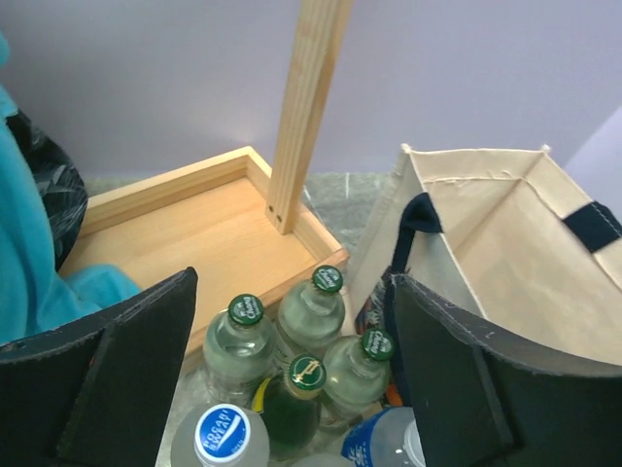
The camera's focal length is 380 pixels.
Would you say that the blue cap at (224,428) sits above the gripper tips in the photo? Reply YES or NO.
NO.
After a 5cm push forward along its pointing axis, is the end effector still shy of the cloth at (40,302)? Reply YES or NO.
YES
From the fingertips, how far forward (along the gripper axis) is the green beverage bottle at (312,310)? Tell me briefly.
8.5cm or so.
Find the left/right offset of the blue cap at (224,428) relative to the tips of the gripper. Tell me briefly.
For the blue cap at (224,428): 4.0cm left.
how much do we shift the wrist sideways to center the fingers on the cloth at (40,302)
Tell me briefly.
I'd say 25.7cm left.
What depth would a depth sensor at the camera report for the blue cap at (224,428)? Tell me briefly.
About 20.4cm from the camera.
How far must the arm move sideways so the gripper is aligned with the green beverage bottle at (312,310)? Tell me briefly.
Something like 0.7cm right.
